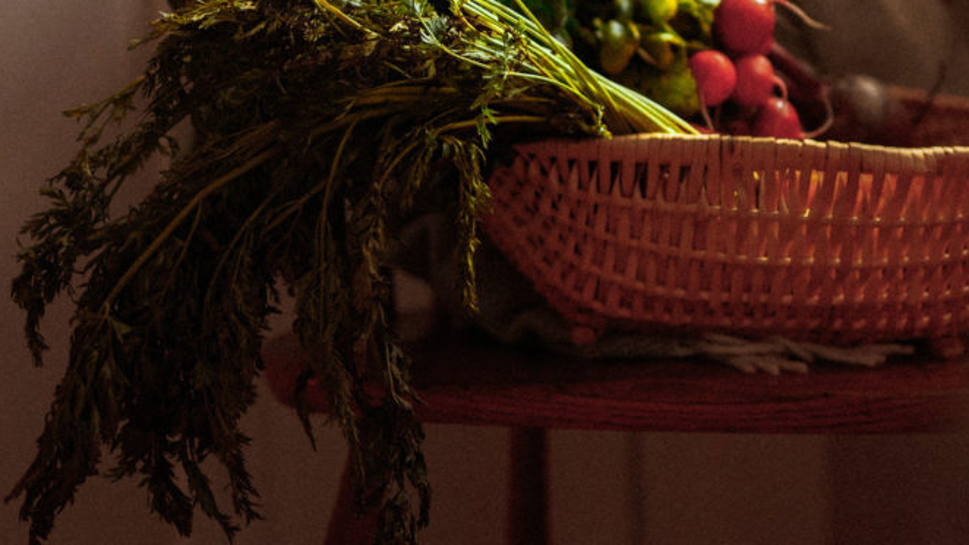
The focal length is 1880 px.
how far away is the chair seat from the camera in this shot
The chair seat appears at a camera distance of 44.1 inches.
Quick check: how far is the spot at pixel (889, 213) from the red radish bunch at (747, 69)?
The red radish bunch at (747, 69) lies at a distance from the spot at pixel (889, 213) of about 5.9 inches.
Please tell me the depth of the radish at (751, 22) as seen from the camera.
The distance from the camera to the radish at (751, 22) is 47.5 inches.
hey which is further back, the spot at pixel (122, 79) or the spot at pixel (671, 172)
As for the spot at pixel (122, 79) and the spot at pixel (671, 172), the farther away is the spot at pixel (122, 79).
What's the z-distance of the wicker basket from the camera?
The distance between the camera and the wicker basket comes out to 43.4 inches.
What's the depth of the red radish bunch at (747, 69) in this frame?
The distance between the lens and the red radish bunch at (747, 69) is 47.3 inches.
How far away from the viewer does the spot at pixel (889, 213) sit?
The distance between the lens and the spot at pixel (889, 213) is 43.4 inches.
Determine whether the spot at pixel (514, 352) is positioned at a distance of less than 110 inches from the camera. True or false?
True
